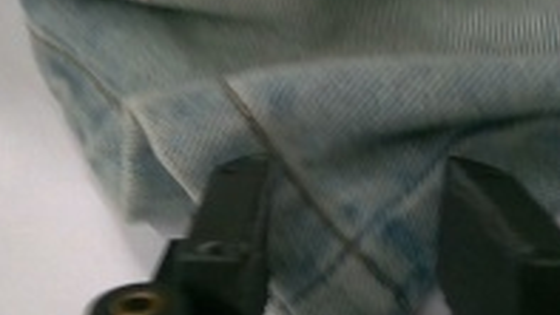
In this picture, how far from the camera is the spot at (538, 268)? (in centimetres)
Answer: 6.7
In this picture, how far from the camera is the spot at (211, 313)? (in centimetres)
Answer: 7.0
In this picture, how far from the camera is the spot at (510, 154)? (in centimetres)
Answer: 9.8
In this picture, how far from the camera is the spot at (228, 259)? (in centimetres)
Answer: 7.0
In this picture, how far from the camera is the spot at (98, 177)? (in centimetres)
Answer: 14.0
